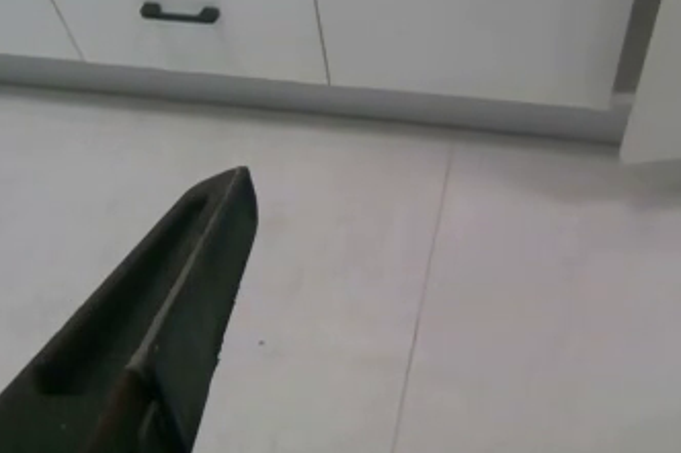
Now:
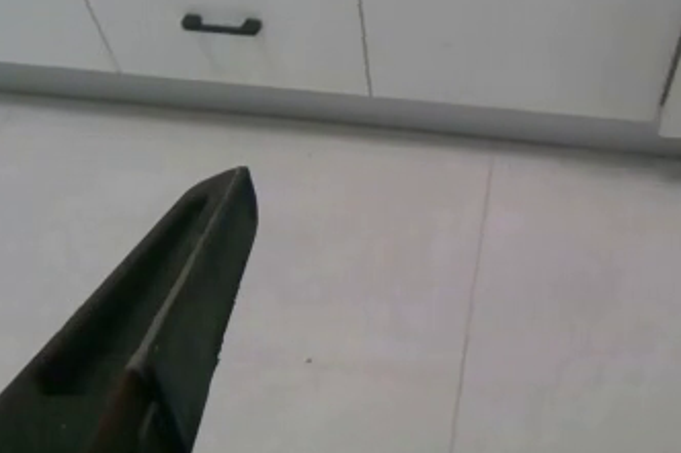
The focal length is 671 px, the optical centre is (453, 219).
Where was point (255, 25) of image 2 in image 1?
[213, 13]
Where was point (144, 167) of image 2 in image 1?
[108, 155]
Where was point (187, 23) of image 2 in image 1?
[146, 11]
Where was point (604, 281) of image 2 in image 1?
[557, 268]
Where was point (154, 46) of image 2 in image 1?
[115, 34]
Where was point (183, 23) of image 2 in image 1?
[142, 11]
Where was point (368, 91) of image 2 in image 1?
[326, 79]
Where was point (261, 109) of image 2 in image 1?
[226, 99]
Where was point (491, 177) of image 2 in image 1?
[451, 166]
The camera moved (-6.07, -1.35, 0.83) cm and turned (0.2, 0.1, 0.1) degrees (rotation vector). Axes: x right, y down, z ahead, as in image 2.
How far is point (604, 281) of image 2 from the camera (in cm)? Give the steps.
Match in image 1: (557, 268)
Lens distortion: small
Without the rotation = (557, 268) rotated by (-0.2, -0.1, -0.1) degrees = (556, 270)
Shift in x = 556 − 604 = -48 px
Pixels from centre = 556 − 453 = 103 px
Depth = (focal length × move right − pixels from centre × move ahead) / shift = (671 × (-6.07) − 103 × 0.83) / (-48) = (-4072.97 − 85.49) / (-48) = -4158.46 / (-48) = 86.6 cm
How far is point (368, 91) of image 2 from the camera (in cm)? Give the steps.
Match in image 1: (326, 79)
Lens distortion: small
Without the rotation = (326, 79) rotated by (-0.2, -0.1, -0.1) degrees = (325, 82)
Shift in x = 325 − 368 = -43 px
Pixels from centre = 325 − 453 = -128 px
Depth = (focal length × move right − pixels from centre × move ahead) / shift = (671 × (-6.07) − (-128) × 0.83) / (-43) = (-4072.97 − (-106.24)) / (-43) = -3966.73 / (-43) = 92.2 cm
